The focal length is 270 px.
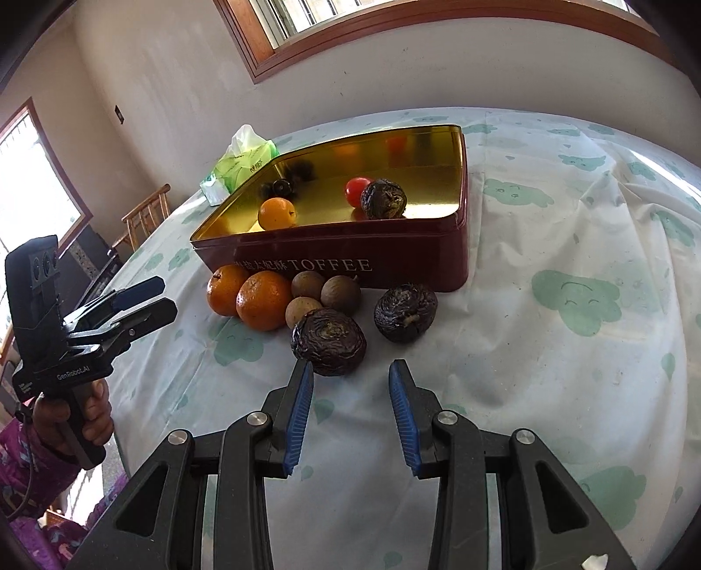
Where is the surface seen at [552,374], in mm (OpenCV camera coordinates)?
(98, 37, 99)

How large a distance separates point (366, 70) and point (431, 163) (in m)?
0.534

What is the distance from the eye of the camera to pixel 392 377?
0.113 m

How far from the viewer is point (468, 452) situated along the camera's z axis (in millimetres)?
58

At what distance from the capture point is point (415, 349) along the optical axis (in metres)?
0.135

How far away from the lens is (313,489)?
102mm

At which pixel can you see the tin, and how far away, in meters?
(416, 263), 0.146 meters

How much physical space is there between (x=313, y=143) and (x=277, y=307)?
47.1 centimetres

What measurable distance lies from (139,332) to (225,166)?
0.348m

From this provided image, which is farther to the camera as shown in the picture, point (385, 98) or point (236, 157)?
point (385, 98)

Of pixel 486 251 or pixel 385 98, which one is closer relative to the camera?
pixel 486 251

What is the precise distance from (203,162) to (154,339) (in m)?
1.464

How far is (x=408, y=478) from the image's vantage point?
0.310 ft

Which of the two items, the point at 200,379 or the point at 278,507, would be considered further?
the point at 200,379

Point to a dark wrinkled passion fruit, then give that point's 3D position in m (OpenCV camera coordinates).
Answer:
[329, 336], at (-0.010, 0.018, 0.131)

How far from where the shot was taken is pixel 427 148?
9.60 inches

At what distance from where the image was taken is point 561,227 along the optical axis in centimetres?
14.9

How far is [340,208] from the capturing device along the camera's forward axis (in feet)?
0.841

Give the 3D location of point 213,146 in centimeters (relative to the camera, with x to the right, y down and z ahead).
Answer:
(-70.2, -78.4, 110.5)
